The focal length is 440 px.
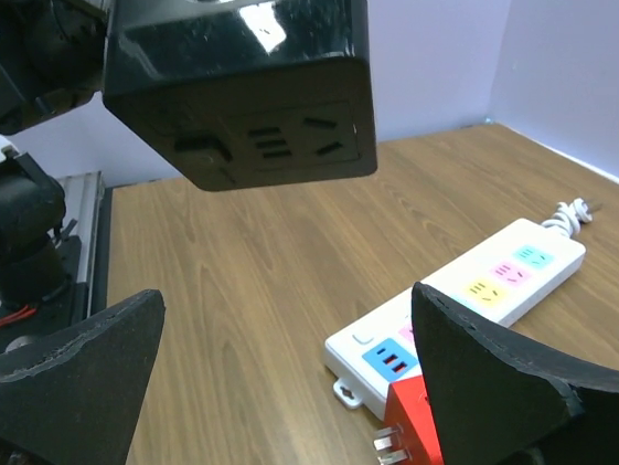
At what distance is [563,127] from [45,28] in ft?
2.474

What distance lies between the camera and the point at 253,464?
0.307 m

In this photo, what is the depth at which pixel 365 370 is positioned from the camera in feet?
1.105

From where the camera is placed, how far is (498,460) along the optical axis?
0.082 metres

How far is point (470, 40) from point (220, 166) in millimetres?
815

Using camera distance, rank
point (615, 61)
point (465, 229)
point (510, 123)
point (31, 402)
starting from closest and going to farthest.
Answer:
point (31, 402) < point (465, 229) < point (615, 61) < point (510, 123)

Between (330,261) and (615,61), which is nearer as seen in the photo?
(330,261)

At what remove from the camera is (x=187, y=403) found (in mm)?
349

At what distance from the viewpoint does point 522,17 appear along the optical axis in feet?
2.507

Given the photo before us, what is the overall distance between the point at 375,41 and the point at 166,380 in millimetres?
628

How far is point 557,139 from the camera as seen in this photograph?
0.744 metres

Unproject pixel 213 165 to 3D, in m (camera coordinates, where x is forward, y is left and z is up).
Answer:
(0.124, 0.027, 0.019)

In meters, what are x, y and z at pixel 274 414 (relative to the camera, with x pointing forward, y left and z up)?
(0.339, 0.028, -0.143)

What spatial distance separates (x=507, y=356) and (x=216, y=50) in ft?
0.278

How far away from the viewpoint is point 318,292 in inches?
17.91

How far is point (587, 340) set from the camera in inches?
15.51

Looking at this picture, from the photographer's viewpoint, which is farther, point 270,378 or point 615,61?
point 615,61

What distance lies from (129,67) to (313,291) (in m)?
0.378

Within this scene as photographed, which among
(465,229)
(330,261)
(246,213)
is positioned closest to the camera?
(330,261)

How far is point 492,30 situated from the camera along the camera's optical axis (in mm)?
803

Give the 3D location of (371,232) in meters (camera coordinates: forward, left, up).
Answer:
(0.543, -0.076, 0.000)

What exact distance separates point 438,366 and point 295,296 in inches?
13.29

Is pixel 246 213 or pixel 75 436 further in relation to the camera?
pixel 246 213
